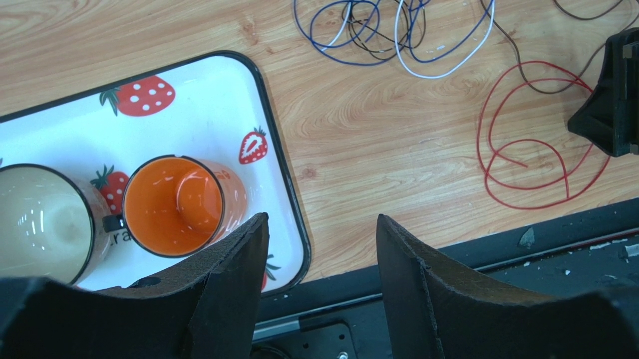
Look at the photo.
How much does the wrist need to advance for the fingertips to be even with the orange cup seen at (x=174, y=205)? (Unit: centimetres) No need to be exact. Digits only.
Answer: 12
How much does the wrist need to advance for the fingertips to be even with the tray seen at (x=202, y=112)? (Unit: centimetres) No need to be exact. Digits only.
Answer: 20
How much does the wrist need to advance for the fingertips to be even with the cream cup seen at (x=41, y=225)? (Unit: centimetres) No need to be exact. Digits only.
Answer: 10
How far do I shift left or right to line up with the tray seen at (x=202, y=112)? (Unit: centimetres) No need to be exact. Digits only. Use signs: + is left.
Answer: 13
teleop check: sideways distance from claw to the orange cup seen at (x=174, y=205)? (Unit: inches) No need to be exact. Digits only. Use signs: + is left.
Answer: 6
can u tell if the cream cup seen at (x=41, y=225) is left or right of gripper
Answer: left
